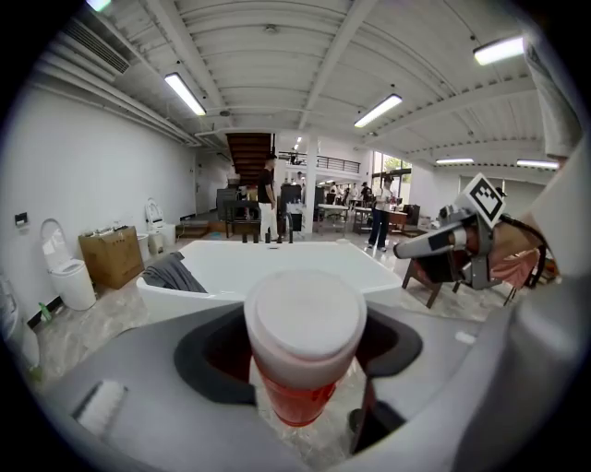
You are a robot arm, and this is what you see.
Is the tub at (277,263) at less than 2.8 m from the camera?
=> Yes
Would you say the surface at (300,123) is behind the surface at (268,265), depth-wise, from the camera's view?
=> Yes
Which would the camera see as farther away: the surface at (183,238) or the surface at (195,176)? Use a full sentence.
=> Depth comparison of the surface at (183,238) and the surface at (195,176): the farther is the surface at (195,176).
